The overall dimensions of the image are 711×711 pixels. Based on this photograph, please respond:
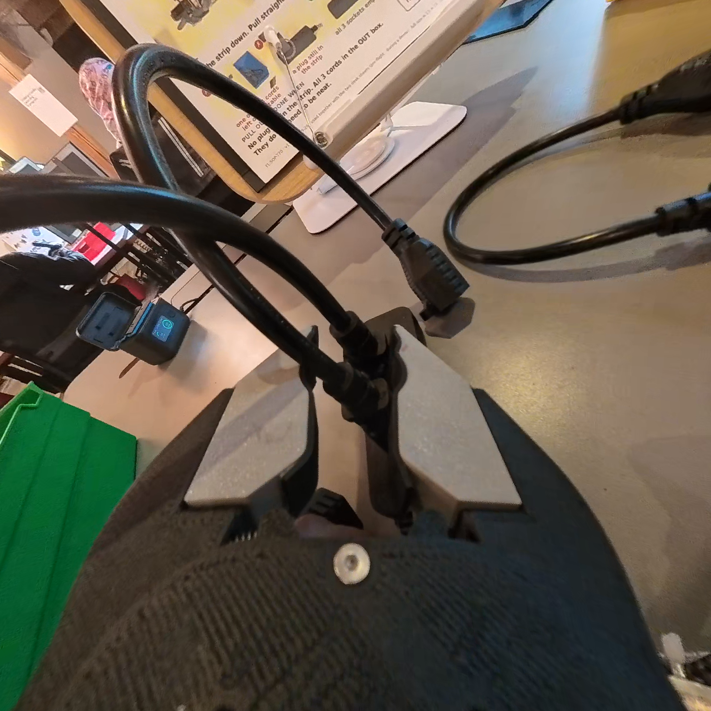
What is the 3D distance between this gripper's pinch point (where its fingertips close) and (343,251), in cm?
19.1

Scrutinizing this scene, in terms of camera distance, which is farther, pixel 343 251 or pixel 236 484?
pixel 343 251

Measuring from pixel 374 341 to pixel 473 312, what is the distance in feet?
0.290

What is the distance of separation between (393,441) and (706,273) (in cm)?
17.5

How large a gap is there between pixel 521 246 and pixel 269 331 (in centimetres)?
18.9

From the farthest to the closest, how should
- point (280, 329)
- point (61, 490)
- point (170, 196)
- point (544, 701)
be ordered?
1. point (61, 490)
2. point (280, 329)
3. point (170, 196)
4. point (544, 701)

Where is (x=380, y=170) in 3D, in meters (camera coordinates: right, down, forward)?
(0.031, -0.227, 0.367)

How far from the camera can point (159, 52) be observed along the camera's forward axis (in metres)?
0.099

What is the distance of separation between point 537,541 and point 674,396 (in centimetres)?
11.6

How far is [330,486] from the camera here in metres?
0.178

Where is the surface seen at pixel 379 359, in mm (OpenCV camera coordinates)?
(11, 2, 139)

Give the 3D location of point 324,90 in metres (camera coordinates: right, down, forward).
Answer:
(-0.026, -0.221, 0.249)

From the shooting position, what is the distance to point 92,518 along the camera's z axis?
0.226m

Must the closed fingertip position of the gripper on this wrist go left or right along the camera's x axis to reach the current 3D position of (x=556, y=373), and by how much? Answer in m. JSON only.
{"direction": "right", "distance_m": 0.100}

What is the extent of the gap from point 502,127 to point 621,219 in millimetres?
181

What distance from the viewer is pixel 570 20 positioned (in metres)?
0.329

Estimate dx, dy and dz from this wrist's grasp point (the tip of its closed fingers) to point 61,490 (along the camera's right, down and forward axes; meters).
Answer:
(-0.216, 0.114, 0.067)

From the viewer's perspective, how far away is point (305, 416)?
0.083 m

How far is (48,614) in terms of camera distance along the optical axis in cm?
16.8

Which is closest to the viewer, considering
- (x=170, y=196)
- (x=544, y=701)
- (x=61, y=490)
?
(x=544, y=701)

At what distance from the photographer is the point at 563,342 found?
0.154 m

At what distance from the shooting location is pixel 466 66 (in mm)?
410

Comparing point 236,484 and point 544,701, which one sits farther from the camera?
point 236,484

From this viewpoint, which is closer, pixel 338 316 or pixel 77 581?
pixel 77 581

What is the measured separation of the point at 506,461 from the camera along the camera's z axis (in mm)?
71

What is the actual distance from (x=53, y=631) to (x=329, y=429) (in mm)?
185

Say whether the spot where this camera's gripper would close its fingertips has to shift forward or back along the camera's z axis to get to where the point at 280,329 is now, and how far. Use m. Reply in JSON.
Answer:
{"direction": "back", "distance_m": 0.062}
